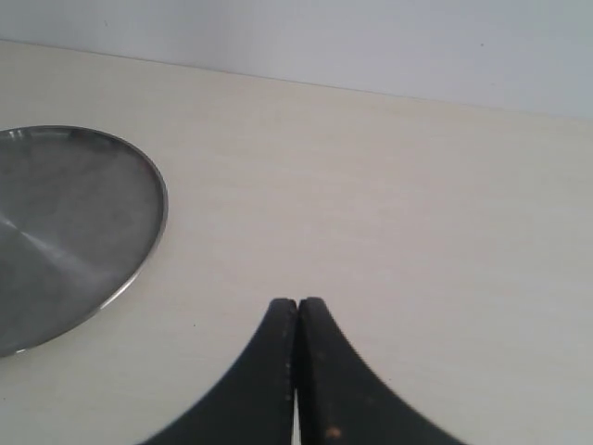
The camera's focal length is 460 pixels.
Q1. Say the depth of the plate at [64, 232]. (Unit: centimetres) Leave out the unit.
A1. 41

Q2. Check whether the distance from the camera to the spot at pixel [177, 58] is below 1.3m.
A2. Yes.

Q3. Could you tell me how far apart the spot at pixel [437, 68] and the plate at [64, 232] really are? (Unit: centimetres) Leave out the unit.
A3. 45

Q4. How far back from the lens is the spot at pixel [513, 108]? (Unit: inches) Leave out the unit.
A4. 23

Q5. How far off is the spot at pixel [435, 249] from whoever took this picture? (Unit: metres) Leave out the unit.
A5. 0.43

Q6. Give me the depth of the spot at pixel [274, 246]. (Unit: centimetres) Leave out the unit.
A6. 42

